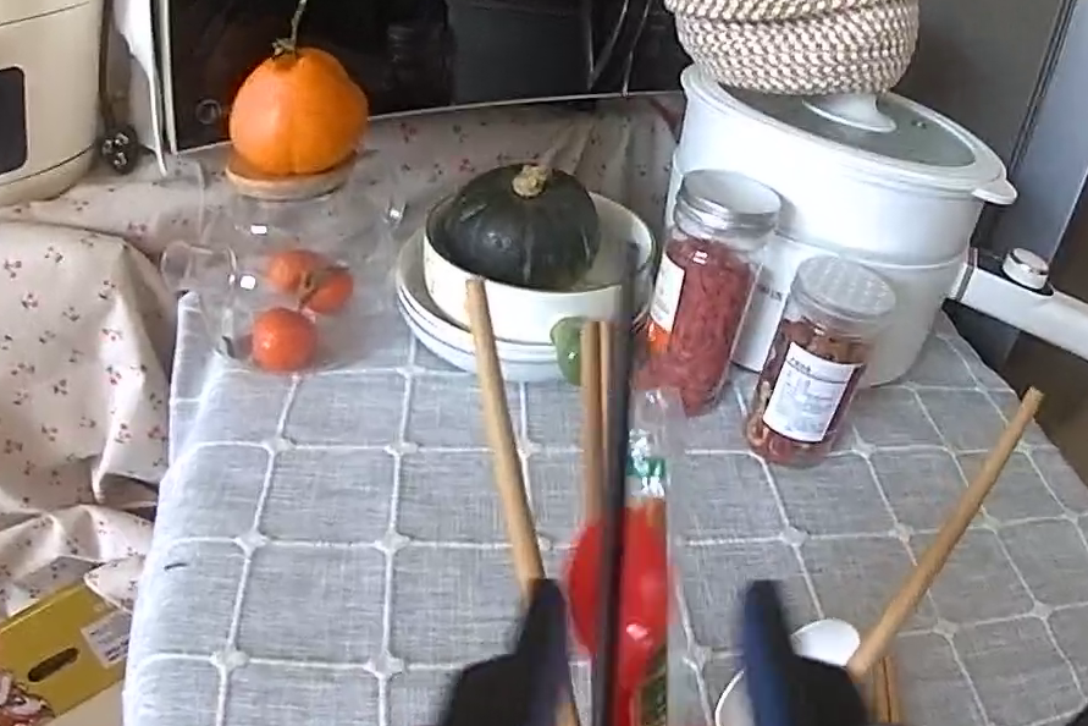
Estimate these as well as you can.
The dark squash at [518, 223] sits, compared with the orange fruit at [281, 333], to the right in the photo.
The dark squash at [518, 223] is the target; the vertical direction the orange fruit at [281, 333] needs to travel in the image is up.
